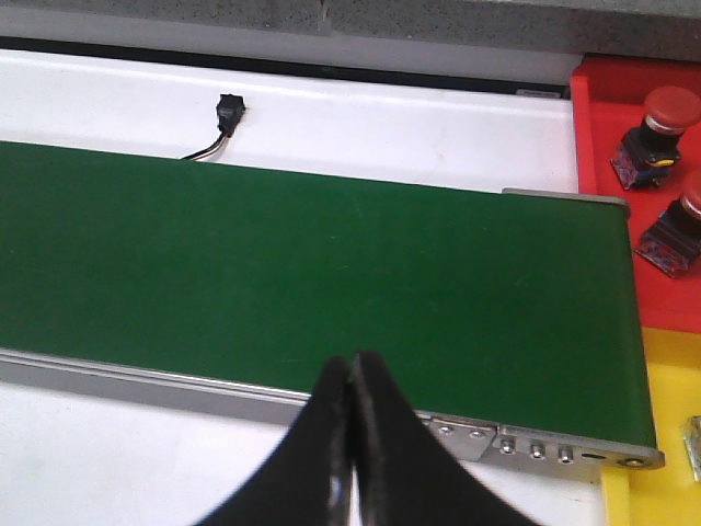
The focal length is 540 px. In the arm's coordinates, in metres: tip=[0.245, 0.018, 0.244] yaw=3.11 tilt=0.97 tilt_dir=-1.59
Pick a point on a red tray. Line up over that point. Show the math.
Red tray: at (609, 87)
Where the gripper would land: (370, 523)
Error right in the picture ≈ 0.214 m
Error up in the picture ≈ 0.339 m
Picture right, in the arm's axes = (cos(yaw), sin(yaw)) = (cos(3.11), sin(3.11)) = (-1.000, 0.032)
Picture up, in the arm's axes = (-sin(yaw), cos(yaw)) = (-0.032, -1.000)
Move = error right * picture right + error up * picture up = 0.214 * (-1.000, 0.032) + 0.339 * (-0.032, -1.000) = (-0.225, -0.332) m
Goal = tip + move = (0.245, 0.018) + (-0.225, -0.332) = (0.020, -0.314) m
Length of the move = sqrt((-0.225)^2 + (-0.332)^2) = 0.401 m
Lined up to begin with (within 0.02 m)? 0.401 >= 0.02, so no
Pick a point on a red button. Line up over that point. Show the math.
Red button: at (673, 106)
Where the gripper would land: (370, 523)
Error right in the picture ≈ 0.213 m
Error up in the picture ≈ 0.249 m
Picture right, in the arm's axes = (cos(yaw), sin(yaw)) = (cos(3.11), sin(3.11)) = (-1.000, 0.032)
Picture up, in the arm's axes = (-sin(yaw), cos(yaw)) = (-0.032, -1.000)
Move = error right * picture right + error up * picture up = 0.213 * (-1.000, 0.032) + 0.249 * (-0.032, -1.000) = (-0.221, -0.242) m
Goal = tip + move = (0.245, 0.018) + (-0.221, -0.242) = (0.024, -0.224) m
Length of the move = sqrt((-0.221)^2 + (-0.242)^2) = 0.328 m
Lined up to begin with (within 0.02 m)? 0.328 >= 0.02, so no
